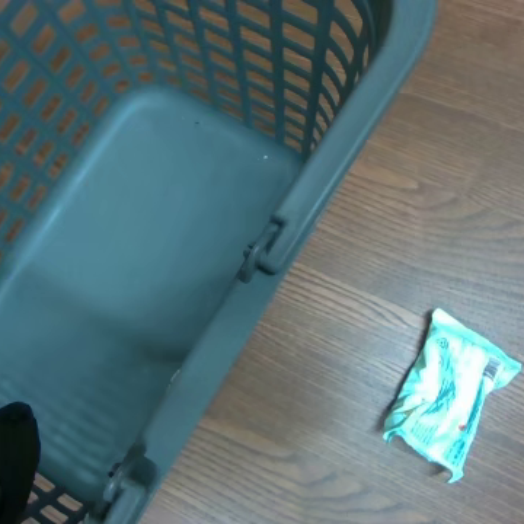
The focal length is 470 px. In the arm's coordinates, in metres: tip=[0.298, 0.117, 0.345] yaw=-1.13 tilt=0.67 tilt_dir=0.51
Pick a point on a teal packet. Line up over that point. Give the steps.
Teal packet: at (460, 368)
Where the gripper would land: (295, 380)
Offset right in the image ≈ 0.142 m
Offset up in the image ≈ 0.012 m
Image right, in the arm's axes = (cos(yaw), sin(yaw)) = (cos(-1.13), sin(-1.13)) = (0.427, -0.904)
Image up, in the arm's axes = (-sin(yaw), cos(yaw)) = (0.904, 0.427)
Move = offset right × image right + offset up × image up = 0.142 × (0.427, -0.904) + 0.012 × (0.904, 0.427) = (0.071, -0.123) m
New position = tip + move = (0.298, 0.117) + (0.071, -0.123) = (0.369, -0.006) m
Distance to move = √(0.071² + (-0.123)²) = 0.142 m
Lined up already (within 0.02 m)? 0.142 ≥ 0.02, so no
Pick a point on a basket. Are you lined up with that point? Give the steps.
Basket: at (82, 153)
Where the gripper would land: (295, 380)
Offset right in the image ≈ -0.211 m
Offset up in the image ≈ 0.217 m
Image right, in the arm's axes = (cos(yaw), sin(yaw)) = (cos(-1.13), sin(-1.13)) = (0.427, -0.904)
Image up, in the arm's axes = (-sin(yaw), cos(yaw)) = (0.904, 0.427)
Move = offset right × image right + offset up × image up = -0.211 × (0.427, -0.904) + 0.217 × (0.904, 0.427) = (0.106, 0.283) m
New position = tip + move = (0.298, 0.117) + (0.106, 0.283) = (0.404, 0.400) m
Distance to move = √(0.106² + 0.283²) = 0.302 m
Lined up (within 0.02 m)? 0.302 ≥ 0.02, so no
